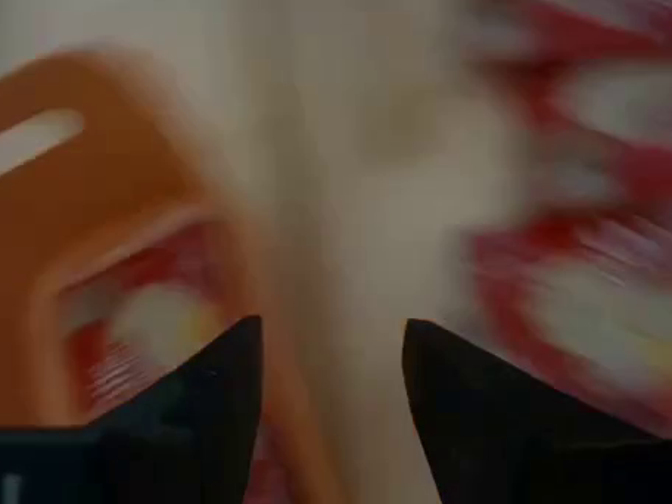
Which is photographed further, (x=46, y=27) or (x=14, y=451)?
(x=46, y=27)

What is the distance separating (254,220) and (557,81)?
17.1cm

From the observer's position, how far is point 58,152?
21.2 centimetres

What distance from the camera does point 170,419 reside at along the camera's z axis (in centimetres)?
6.0

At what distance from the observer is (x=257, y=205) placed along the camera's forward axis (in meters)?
0.272

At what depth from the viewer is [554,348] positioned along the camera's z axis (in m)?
0.218

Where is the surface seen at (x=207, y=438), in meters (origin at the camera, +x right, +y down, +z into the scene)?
(-0.016, 0.024, 0.059)

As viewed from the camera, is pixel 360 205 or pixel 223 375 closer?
pixel 223 375

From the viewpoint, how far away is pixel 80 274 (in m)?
0.266

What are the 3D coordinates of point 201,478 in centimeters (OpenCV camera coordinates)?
(-1.6, 2.7, 5.6)

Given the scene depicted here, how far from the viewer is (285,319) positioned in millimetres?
254

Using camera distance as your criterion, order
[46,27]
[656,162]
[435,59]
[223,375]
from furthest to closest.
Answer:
[46,27], [435,59], [656,162], [223,375]

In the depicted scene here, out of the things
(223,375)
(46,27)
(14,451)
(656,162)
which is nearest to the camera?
(14,451)

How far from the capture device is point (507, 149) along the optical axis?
0.251 meters

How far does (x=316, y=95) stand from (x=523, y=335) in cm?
17.2

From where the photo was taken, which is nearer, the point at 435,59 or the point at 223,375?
the point at 223,375

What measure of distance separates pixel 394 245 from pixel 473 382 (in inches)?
7.03

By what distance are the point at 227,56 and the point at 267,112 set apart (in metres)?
0.051

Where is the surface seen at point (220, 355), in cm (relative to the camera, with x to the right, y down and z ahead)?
(-2.0, 1.8, 8.1)

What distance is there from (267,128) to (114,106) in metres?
0.104

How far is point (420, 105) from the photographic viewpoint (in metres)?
0.267

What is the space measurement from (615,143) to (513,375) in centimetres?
19.2

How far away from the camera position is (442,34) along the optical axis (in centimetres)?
27.4
